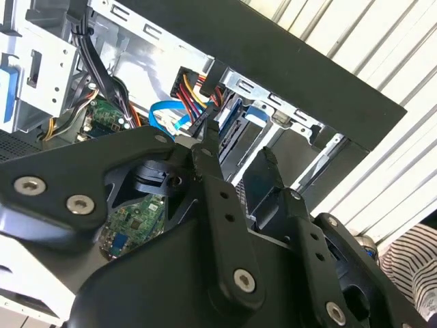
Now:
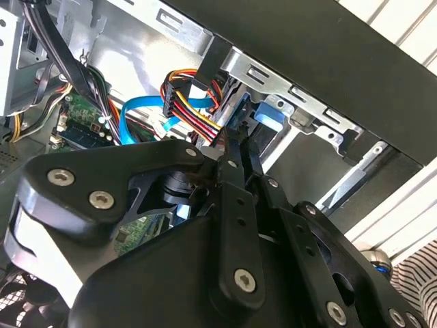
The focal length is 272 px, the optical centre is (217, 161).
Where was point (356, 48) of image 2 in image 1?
[312, 67]
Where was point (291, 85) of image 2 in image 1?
[269, 93]
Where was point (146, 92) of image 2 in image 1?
[158, 97]
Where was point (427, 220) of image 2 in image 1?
[406, 208]
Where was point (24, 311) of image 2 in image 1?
hidden
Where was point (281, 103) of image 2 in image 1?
[264, 106]
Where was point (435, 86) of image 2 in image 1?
[370, 93]
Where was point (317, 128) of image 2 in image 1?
[292, 124]
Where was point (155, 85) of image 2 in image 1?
[165, 91]
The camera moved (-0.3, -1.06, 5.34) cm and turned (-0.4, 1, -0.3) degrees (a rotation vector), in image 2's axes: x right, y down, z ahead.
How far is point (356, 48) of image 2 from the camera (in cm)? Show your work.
Match in image 1: (312, 67)
Lens distortion: small
With the camera's turn undone = (312, 67) rotated by (0.4, -1, 0.3) degrees = (307, 66)
Parallax in x = 307 − 356 = -49 px
Pixels from centre = 307 − 217 = 90 px
Depth = (focal length × move right − pixels from centre × move ahead) / parallax = (272 × (-0.3) − 90 × 5.34) / (-49) = (-81.6 − 480.6) / (-49) = -562.2 / (-49) = 11.5 cm
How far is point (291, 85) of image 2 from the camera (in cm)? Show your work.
Match in image 1: (269, 93)
Lens distortion: small
With the camera's turn undone = (269, 93) rotated by (0.4, -1, 0.3) degrees = (265, 91)
Parallax in x = 265 − 291 = -26 px
Pixels from centre = 265 − 217 = 48 px
Depth = (focal length × move right − pixels from centre × move ahead) / parallax = (272 × (-0.3) − 48 × 5.34) / (-26) = (-81.6 − 256.32) / (-26) = -337.92 / (-26) = 13.0 cm
